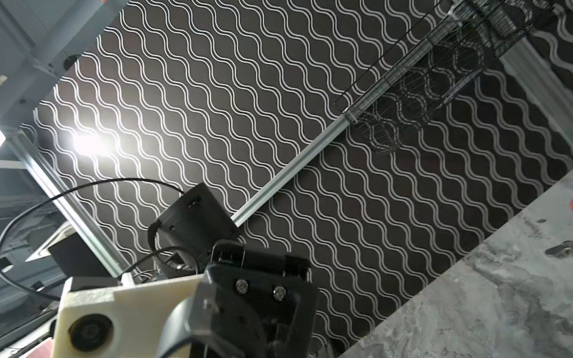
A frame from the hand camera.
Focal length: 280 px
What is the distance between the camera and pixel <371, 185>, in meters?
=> 0.723 meters
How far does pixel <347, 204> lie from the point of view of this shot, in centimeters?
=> 72.3 centimeters
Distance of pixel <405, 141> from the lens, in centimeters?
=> 72.2 centimeters
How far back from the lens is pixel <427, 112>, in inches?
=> 28.0 inches
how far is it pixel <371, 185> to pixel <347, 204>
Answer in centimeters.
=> 7.2 centimeters
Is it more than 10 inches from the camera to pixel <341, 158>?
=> yes
